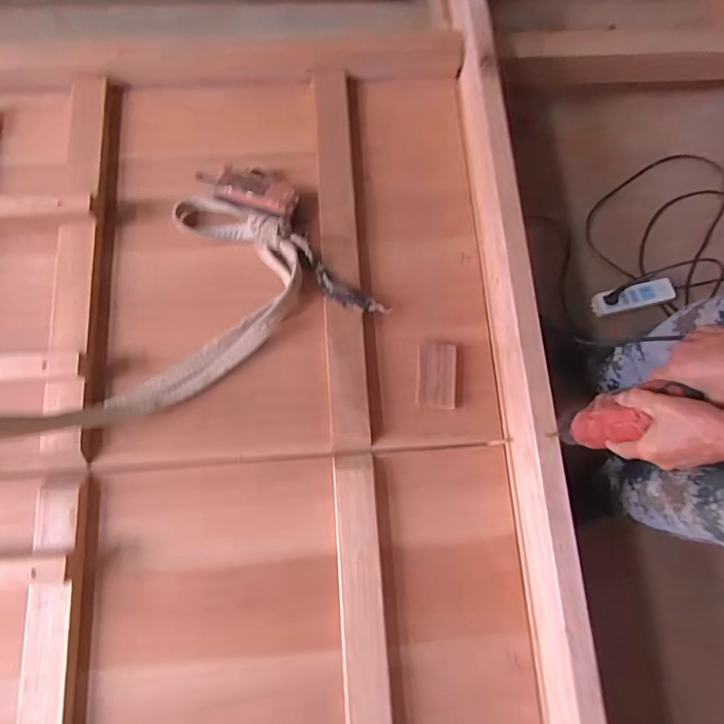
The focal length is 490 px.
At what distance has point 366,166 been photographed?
108.8cm

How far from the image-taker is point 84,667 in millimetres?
819

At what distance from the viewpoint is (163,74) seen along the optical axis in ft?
3.714

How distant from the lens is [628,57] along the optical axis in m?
1.257

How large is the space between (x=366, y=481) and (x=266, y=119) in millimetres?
880

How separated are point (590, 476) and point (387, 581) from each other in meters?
0.479

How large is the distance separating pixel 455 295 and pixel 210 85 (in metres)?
0.755

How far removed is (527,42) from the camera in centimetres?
121.8

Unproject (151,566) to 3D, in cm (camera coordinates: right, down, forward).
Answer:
(-37.0, 35.9, 86.9)

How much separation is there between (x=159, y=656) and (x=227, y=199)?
85.3cm

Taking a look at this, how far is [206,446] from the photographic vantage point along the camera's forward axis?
939 mm

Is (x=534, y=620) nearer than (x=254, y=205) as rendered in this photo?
Yes

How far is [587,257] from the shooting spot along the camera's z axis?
1225mm

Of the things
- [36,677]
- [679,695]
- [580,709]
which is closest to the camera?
[580,709]

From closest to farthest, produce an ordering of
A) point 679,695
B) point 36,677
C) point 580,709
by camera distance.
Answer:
point 580,709
point 36,677
point 679,695

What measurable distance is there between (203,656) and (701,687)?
0.953 m

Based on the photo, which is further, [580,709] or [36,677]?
[36,677]

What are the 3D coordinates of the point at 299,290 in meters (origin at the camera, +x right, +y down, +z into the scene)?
(-0.124, -0.143, 0.985)

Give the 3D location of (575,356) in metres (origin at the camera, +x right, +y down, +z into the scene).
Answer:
(0.490, -0.012, 1.136)

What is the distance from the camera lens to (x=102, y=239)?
3.329 feet

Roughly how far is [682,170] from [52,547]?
65.49 inches

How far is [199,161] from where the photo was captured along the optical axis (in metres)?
1.056
